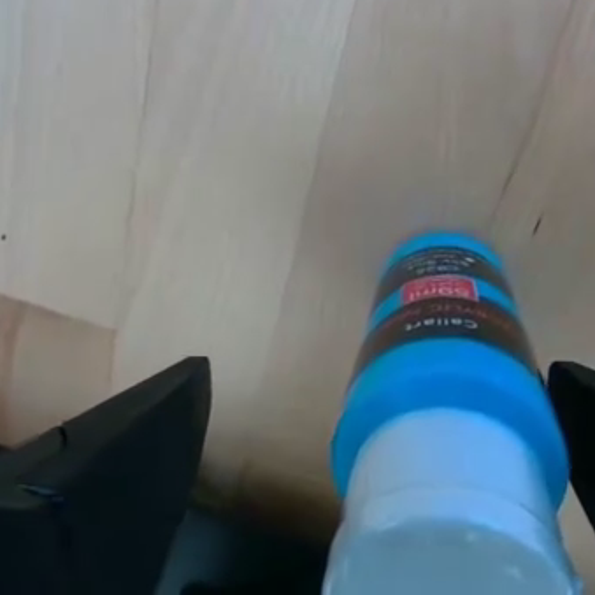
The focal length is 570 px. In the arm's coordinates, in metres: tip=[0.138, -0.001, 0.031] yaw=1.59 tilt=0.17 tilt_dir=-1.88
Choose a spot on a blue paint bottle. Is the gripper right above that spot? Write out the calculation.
Blue paint bottle: at (448, 385)
Spot straight below the gripper: (377, 383)
Error right in the picture: about 0.011 m
Error up in the picture: about 0.015 m
Picture right, in the arm's axes = (cos(yaw), sin(yaw)) = (cos(1.59), sin(1.59)) = (-0.019, 1.000)
Picture up, in the arm's axes = (-sin(yaw), cos(yaw)) = (-1.000, -0.019)
Move = error right * picture right + error up * picture up = 0.011 * (-0.019, 1.000) + 0.015 * (-1.000, -0.019) = (-0.015, 0.011) m
New position = tip + move = (0.138, -0.001) + (-0.015, 0.011) = (0.123, 0.010) m
Distance to move = sqrt((-0.015)^2 + 0.011^2) = 0.019 m
Lined up (within 0.02 m)? 0.019 < 0.02, so yes
